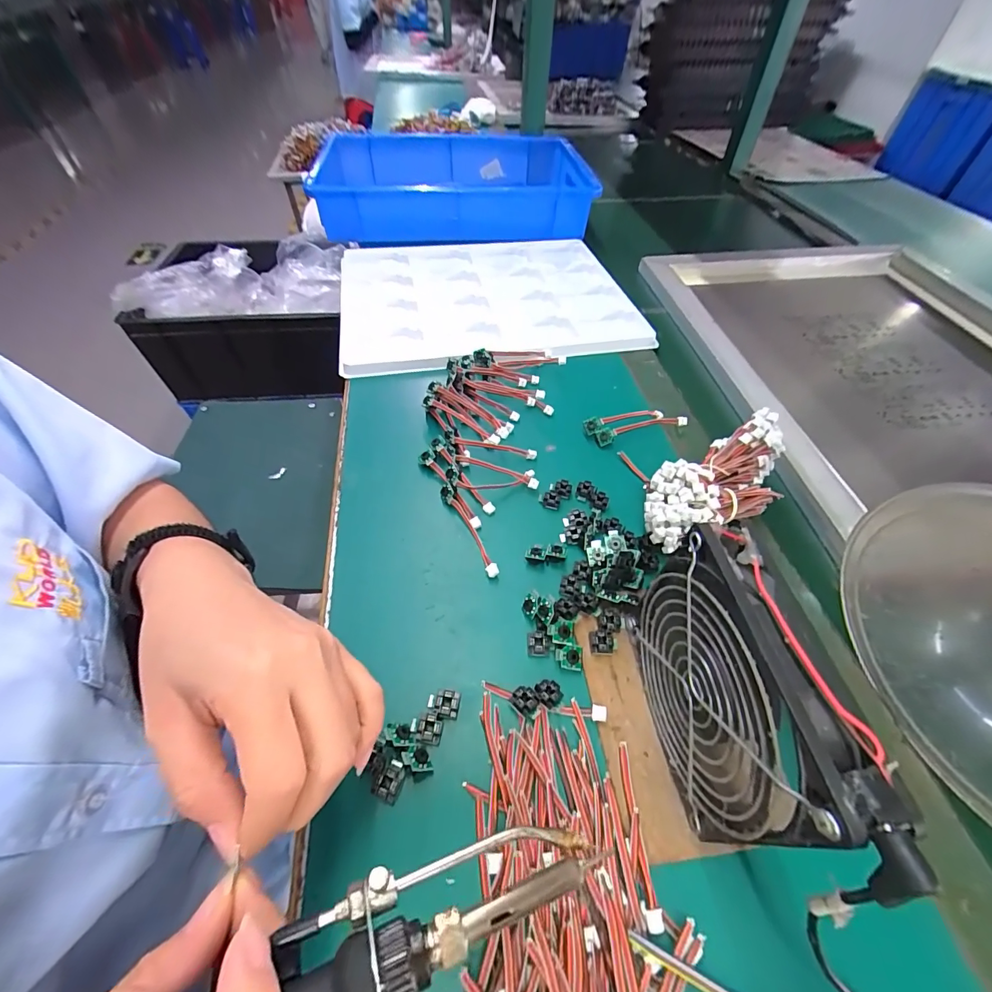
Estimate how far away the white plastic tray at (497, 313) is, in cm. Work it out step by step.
Edge pixels: (338, 348), (655, 332)
Physical span ≈ 42.2 cm
Span in the image = sqrt((655 - 338)^2 + (348 - 332)^2) = 317 px
Focal length ≈ 420 px
Depth = focal length * physical span / span in the image = 420 * 42.2 / 317 = 55.9 cm
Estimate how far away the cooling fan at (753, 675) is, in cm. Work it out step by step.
Edge pixels: (699, 528), (915, 826)
Physical span ≈ 17.8 cm
Span in the image = sqrt((915 - 699)^2 + (826 - 528)^2) = 368 px
Depth = focal length * physical span / span in the image = 420 * 17.8 / 368 = 20.3 cm
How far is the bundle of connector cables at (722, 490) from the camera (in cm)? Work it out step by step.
Edge pixels: (644, 525), (784, 448)
Physical span ≈ 12.9 cm
Span in the image = sqrt((784 - 644)^2 + (525 - 448)^2) = 160 px
Depth = focal length * physical span / span in the image = 420 * 12.9 / 160 = 33.9 cm
